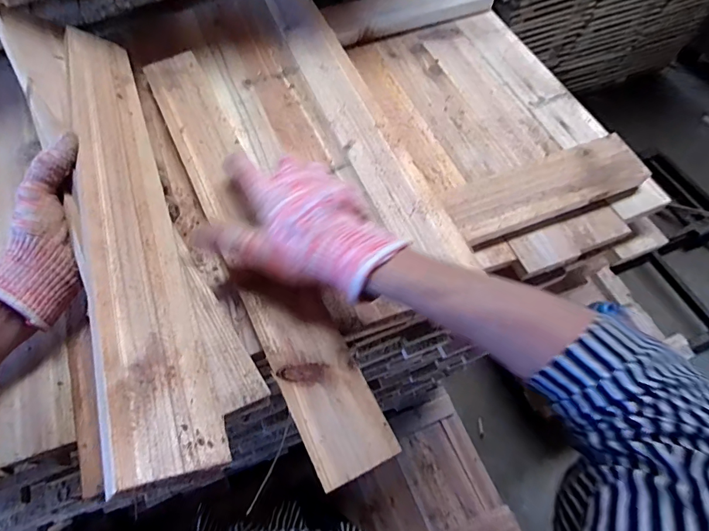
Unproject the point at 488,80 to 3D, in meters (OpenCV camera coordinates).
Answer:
(0.170, -0.239, 0.552)

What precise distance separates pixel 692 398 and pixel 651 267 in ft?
8.151

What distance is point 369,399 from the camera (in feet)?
1.023

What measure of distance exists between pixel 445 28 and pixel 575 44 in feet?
7.506

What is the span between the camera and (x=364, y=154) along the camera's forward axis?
0.440 m

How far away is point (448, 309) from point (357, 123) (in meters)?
0.265

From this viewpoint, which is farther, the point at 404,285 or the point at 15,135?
the point at 15,135

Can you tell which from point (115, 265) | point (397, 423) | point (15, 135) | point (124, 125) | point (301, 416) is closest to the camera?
point (115, 265)

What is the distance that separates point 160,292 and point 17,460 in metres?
0.189

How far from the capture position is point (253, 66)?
49.2cm

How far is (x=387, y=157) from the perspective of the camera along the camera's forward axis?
0.440 m

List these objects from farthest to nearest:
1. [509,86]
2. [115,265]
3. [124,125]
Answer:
[509,86] → [124,125] → [115,265]

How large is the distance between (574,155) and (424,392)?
1.105 meters

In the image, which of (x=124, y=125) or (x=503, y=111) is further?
(x=503, y=111)

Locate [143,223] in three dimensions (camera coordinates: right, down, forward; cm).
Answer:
(-16.1, -3.2, 29.6)

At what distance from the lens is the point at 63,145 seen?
30.5cm

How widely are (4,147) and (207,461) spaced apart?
1.475 feet

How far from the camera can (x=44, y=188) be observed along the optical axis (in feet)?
0.992

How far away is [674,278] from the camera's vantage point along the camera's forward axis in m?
2.222

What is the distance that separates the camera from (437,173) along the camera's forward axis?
0.481 metres

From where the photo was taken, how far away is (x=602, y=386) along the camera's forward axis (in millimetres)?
256

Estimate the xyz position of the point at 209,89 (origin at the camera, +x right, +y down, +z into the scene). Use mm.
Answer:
(-167, -202, 454)

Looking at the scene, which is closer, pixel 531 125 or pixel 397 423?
pixel 531 125
